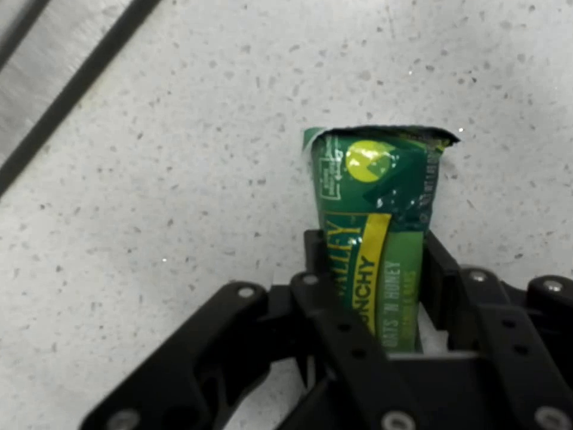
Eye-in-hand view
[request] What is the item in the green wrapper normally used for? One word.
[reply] Eating
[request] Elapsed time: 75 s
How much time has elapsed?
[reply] 75 seconds
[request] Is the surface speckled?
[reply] Yes, the pale surface has small grey specks.
[request] What is the distance between the camera and the surface at (299,197)? A rough figure will do.
[reply] About 17 cm.
[request] The surface at (426,30) — depth? A rough figure will do.
[reply] About 16 cm.
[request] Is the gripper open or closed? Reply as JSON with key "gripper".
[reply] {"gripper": "closed"}
[request] What's the depth of the spot @ (375,180) in this frame? A rough figure will do.
[reply] About 14 cm.
[request] From the viewpoint of this shot, is the surface at (283,258) under 35 cm away?
[reply] Yes.
